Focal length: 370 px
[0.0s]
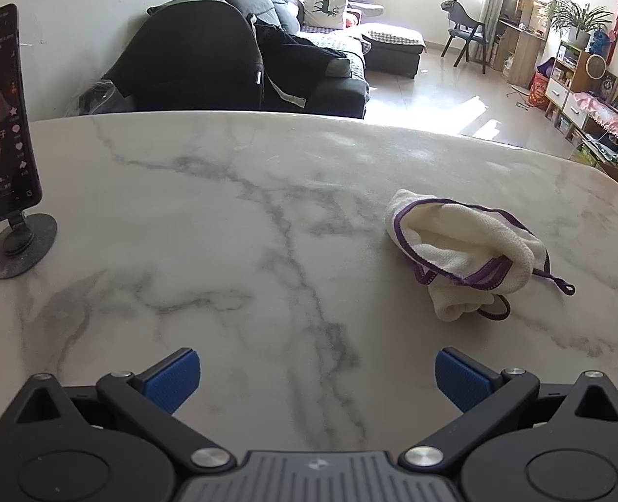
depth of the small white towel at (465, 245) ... 20.3 centimetres
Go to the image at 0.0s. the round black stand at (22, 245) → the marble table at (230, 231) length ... 19.5 centimetres
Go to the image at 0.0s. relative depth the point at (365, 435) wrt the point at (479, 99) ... -263.1 centimetres
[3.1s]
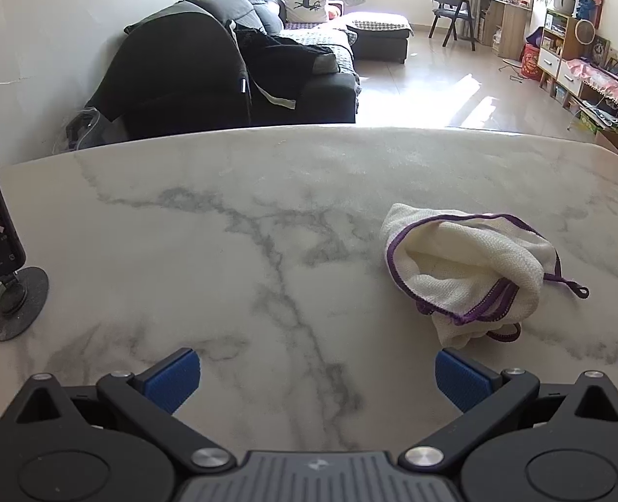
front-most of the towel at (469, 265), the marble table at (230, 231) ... the towel
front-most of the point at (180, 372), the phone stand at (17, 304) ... the point at (180, 372)
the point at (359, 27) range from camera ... 266.4 centimetres
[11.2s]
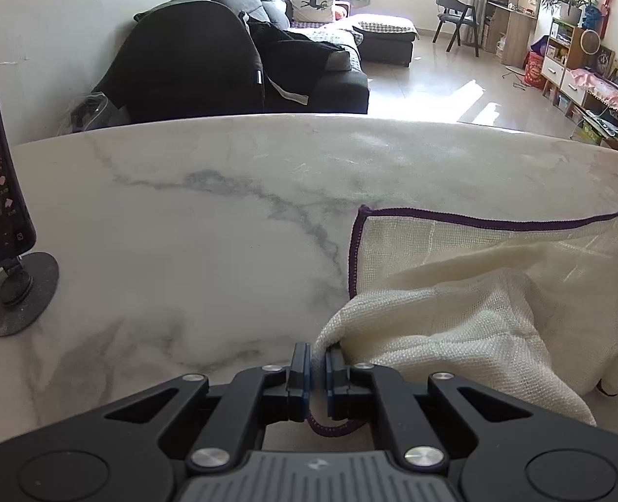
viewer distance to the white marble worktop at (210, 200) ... 28.6 centimetres
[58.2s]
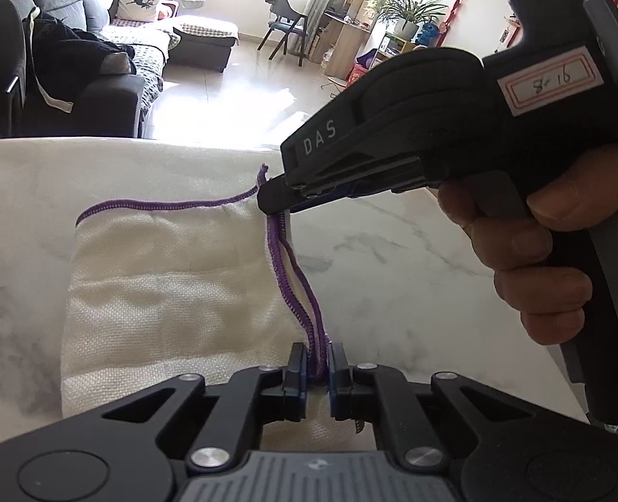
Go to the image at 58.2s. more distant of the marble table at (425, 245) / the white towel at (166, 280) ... the marble table
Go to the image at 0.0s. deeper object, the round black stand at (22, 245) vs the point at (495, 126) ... the point at (495, 126)
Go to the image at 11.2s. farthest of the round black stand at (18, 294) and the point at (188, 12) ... the point at (188, 12)
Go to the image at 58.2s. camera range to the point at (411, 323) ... 24.6 centimetres
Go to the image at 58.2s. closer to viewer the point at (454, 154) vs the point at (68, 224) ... the point at (454, 154)
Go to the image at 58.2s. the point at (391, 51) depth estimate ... 287.6 centimetres
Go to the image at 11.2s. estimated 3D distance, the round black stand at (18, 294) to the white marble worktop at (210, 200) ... 17.6 centimetres
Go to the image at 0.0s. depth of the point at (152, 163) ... 35.0 centimetres
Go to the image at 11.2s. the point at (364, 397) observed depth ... 9.3 centimetres
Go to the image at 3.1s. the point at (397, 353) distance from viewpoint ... 21.1 centimetres
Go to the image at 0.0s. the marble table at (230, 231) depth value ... 27.9 centimetres
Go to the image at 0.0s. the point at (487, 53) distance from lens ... 370.2 centimetres
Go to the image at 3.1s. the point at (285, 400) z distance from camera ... 19.4 centimetres
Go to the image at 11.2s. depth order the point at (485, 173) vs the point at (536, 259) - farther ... the point at (485, 173)
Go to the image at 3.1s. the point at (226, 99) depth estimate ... 91.1 centimetres
